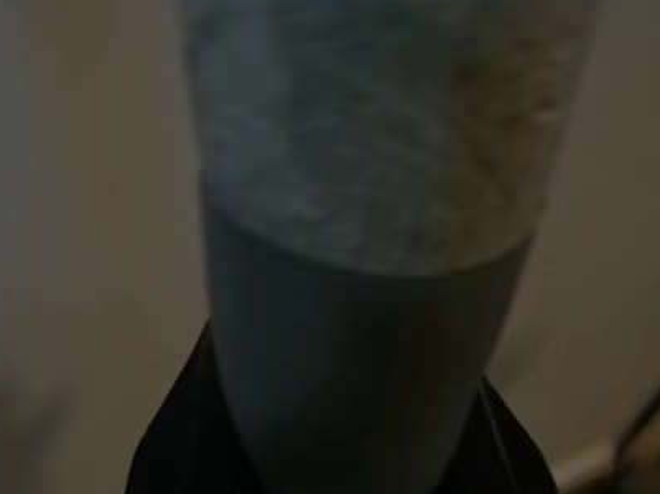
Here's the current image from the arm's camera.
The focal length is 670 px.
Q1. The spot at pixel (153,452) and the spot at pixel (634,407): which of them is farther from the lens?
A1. The spot at pixel (634,407).

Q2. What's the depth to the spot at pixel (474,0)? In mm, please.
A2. 78 mm.

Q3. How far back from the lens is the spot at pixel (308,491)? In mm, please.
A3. 65 mm.

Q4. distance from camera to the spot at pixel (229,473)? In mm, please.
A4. 63 mm.

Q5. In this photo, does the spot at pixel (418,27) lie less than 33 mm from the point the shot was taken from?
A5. No.

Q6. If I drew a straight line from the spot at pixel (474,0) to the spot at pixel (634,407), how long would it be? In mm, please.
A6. 831 mm.

